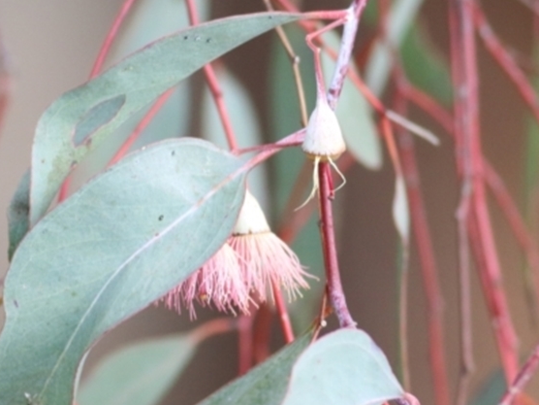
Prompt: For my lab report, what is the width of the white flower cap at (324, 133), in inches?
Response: 0.3

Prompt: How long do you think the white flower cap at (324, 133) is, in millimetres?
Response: 13

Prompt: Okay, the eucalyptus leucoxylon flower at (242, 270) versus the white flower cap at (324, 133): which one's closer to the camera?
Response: white flower cap

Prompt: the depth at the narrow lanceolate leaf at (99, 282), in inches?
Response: 11.5

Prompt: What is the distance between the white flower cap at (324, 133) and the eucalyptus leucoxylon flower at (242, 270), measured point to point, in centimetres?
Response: 6.2

